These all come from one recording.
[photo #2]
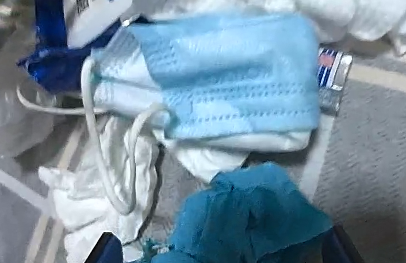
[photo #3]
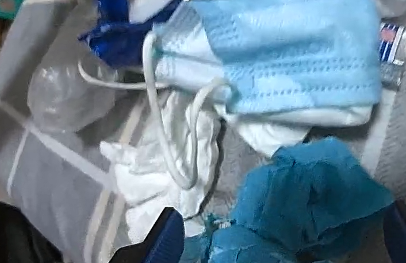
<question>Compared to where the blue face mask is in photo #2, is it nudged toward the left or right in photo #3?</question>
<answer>Right</answer>
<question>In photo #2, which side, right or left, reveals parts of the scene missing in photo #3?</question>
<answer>Right</answer>
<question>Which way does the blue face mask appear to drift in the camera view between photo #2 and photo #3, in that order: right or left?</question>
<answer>Right</answer>
